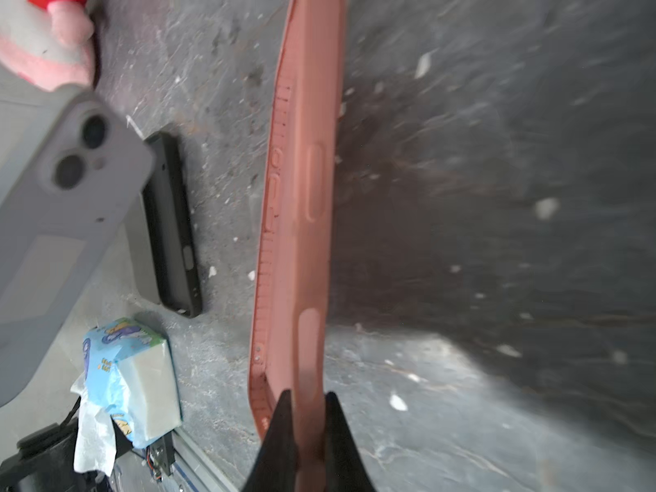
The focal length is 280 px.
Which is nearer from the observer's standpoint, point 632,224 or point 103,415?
point 632,224

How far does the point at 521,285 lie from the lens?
0.096 meters

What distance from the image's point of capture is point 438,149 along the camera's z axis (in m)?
0.104

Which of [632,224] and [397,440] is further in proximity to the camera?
[397,440]

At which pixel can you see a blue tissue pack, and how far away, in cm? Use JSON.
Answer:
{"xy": [132, 374], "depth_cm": 26.8}

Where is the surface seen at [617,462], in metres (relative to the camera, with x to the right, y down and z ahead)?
(0.087, 0.061, 0.089)

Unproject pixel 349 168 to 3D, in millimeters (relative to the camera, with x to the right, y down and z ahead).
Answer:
(9, -33, 127)

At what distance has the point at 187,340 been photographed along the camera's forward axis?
268mm

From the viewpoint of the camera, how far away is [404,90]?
0.108m

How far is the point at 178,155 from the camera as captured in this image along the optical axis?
0.220 metres

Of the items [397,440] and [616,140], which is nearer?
[616,140]

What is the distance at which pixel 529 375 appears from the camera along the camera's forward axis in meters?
0.099

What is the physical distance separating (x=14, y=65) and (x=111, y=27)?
0.336ft

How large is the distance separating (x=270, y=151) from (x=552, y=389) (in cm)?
14.9

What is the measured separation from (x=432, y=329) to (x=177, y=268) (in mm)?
222

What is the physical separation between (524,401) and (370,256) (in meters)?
0.073

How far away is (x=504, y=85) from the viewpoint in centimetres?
9.0

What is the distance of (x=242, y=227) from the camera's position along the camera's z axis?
183 millimetres
